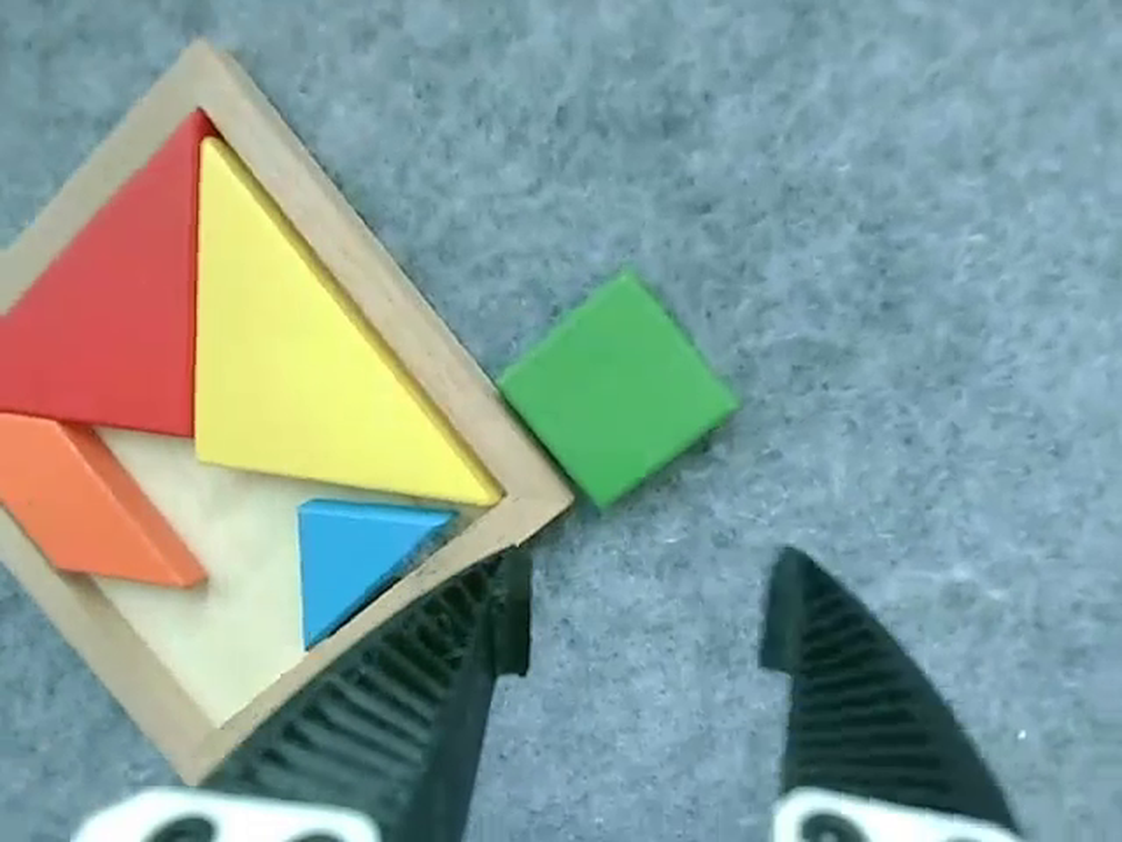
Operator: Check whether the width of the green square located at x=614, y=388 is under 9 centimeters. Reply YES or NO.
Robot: YES
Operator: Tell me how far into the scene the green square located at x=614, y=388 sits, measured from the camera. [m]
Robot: About 0.158 meters
